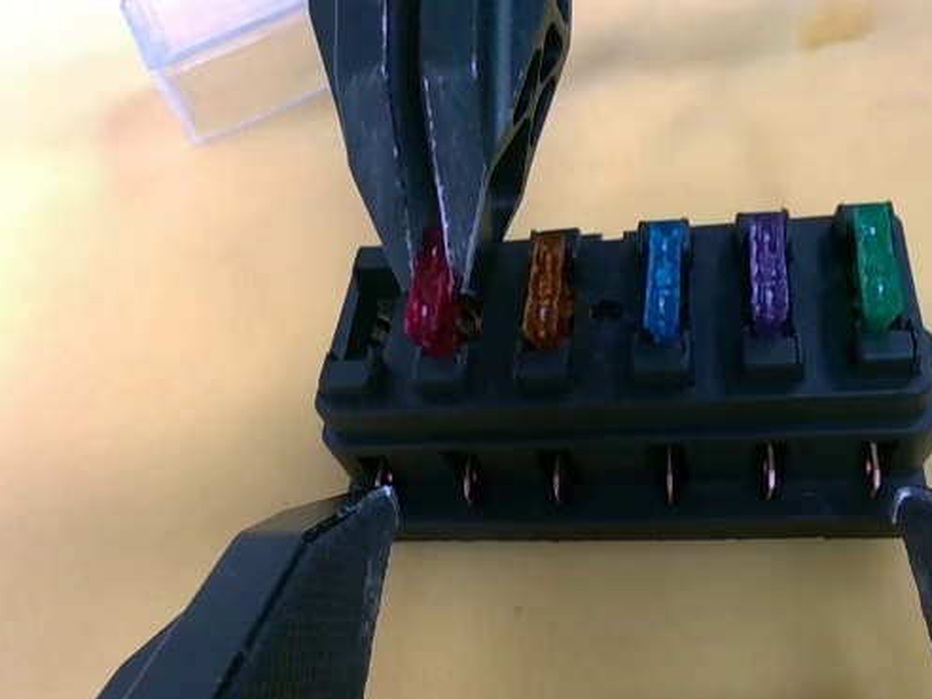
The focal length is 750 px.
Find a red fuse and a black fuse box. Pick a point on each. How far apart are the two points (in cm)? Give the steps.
Red fuse: pixel (432, 307), depth ≈ 10.9 cm
Black fuse box: pixel (597, 436), depth ≈ 11.4 cm
Offset across the image ≈ 3.1 cm
Depth offset = 11.4 - 10.9 = 0.5 cm
Total distance = sqrt(offset across the image^2 + depth offset^2) = sqrt(3.1^2 + 0.5^2) = 3.1 cm
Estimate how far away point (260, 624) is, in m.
0.06
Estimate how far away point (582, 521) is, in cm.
12.3
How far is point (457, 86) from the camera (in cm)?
9.9
